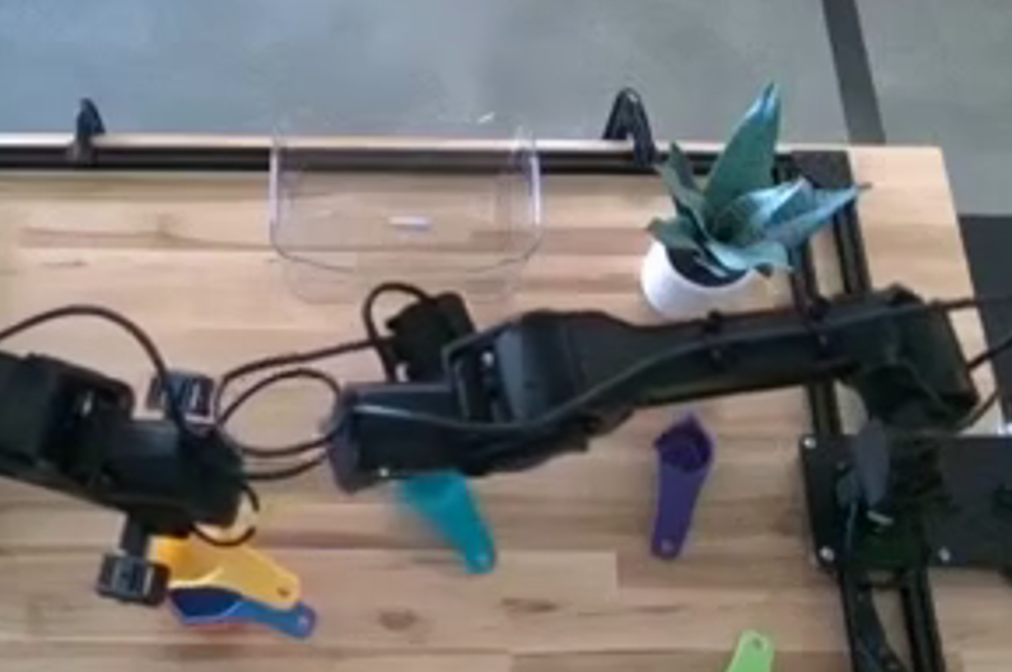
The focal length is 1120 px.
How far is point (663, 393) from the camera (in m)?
0.629
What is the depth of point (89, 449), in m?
0.728
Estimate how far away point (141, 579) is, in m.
0.833
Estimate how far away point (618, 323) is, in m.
0.632
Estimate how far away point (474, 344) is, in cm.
66.2
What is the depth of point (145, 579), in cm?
83.2
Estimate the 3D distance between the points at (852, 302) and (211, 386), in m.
0.464
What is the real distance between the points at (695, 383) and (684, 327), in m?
0.034
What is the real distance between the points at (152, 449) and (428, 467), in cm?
18.3
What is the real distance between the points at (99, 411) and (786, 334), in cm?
43.1
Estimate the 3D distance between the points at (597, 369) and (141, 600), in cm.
40.2
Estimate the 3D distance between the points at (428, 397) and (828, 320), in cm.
23.2
